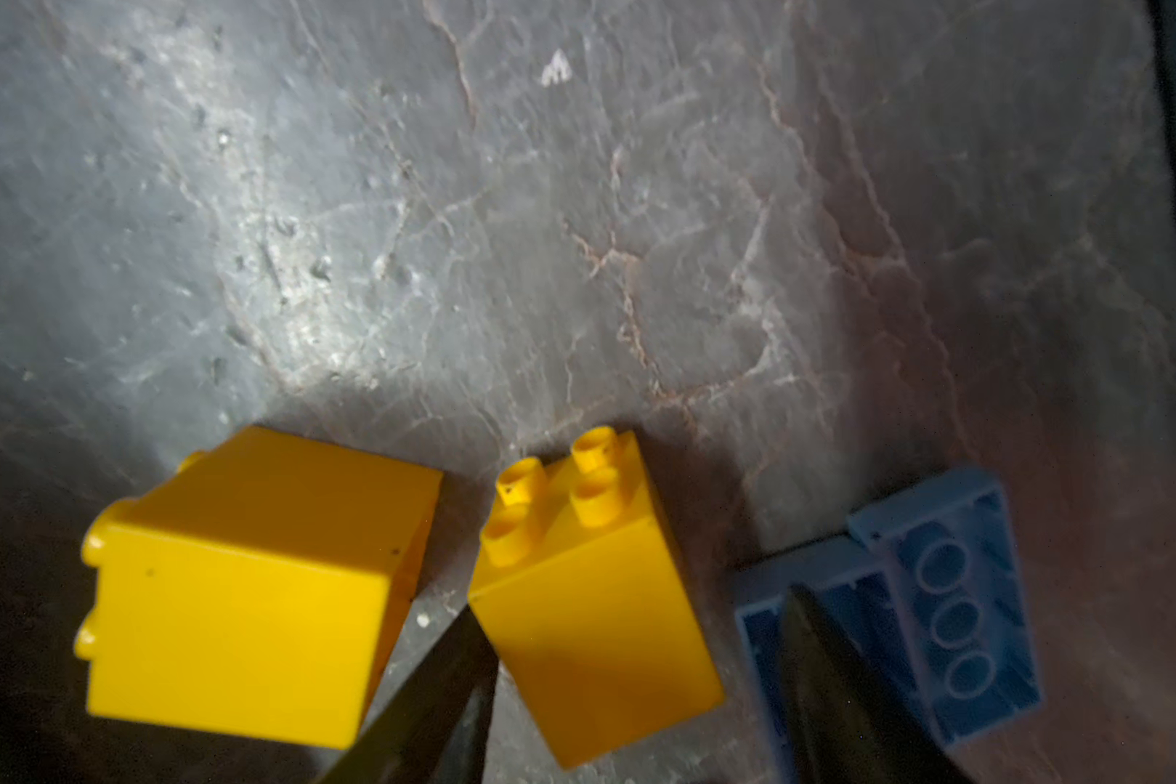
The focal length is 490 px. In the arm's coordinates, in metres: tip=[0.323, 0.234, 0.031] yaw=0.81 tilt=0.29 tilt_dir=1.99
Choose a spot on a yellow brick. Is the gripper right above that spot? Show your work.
Yellow brick: pixel (580, 605)
Where the gripper would land: (626, 618)
Gap right in the image ≈ -0.009 m
Gap up in the image ≈ 0.012 m
Image right, in the arm's axes = (cos(yaw), sin(yaw)) = (cos(0.81), sin(0.81)) = (0.689, 0.724)
Image up, in the arm's axes = (-sin(yaw), cos(yaw)) = (-0.724, 0.689)
Move = gap right · image right + gap up · image up = -0.009 · (0.689, 0.724) + 0.012 · (-0.724, 0.689) = (-0.015, 0.002) m
Goal = tip + move = (0.323, 0.234) + (-0.015, 0.002) = (0.308, 0.236) m
Length of the move = √((-0.015)² + 0.002²) = 0.015 m
Lined up (within 0.02 m)? 0.015 < 0.02, so yes
